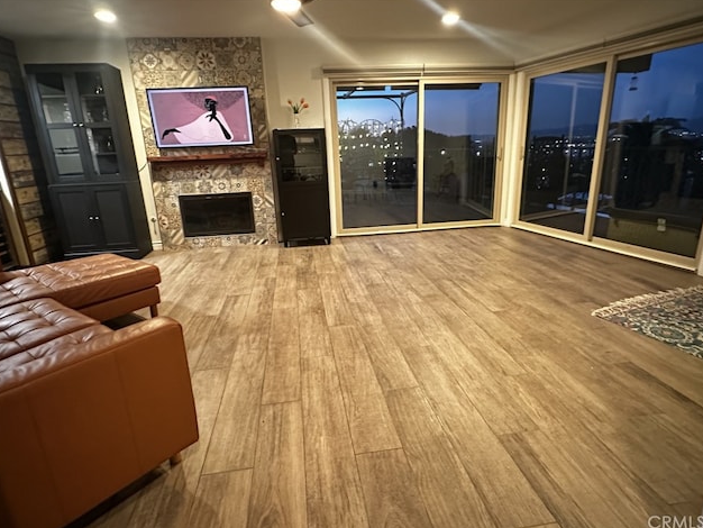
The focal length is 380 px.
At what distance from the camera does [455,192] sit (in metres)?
6.02

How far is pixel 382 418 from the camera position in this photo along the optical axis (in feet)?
5.89

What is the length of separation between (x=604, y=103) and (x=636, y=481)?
4237mm

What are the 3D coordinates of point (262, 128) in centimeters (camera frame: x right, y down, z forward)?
(-116, -176, 487)

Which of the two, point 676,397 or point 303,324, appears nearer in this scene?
point 676,397

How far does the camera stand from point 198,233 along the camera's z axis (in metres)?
5.14

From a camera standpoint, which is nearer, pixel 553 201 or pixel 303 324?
pixel 303 324

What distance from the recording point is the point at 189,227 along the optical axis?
5.11 m

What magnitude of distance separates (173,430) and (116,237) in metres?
3.94

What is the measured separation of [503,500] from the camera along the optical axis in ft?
4.47

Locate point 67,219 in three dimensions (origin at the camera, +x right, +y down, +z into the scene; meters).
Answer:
(-3.37, -0.53, 4.47)

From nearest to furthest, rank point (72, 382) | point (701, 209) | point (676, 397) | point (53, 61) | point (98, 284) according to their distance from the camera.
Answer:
point (72, 382) → point (676, 397) → point (98, 284) → point (701, 209) → point (53, 61)

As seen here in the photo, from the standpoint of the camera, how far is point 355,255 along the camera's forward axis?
453 centimetres

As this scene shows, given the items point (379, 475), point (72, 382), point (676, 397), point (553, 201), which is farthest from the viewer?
point (553, 201)

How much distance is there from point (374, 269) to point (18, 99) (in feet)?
14.9

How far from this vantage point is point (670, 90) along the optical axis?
12.5 feet

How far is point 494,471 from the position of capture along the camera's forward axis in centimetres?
149

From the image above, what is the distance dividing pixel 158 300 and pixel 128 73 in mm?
3352

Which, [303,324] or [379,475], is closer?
[379,475]

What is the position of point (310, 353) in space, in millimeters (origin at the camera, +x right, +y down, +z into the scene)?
(-260, 568, 2393)

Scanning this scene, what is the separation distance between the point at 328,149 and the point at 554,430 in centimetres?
434

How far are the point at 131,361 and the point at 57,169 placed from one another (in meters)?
4.35

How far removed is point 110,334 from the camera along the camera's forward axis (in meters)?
1.33
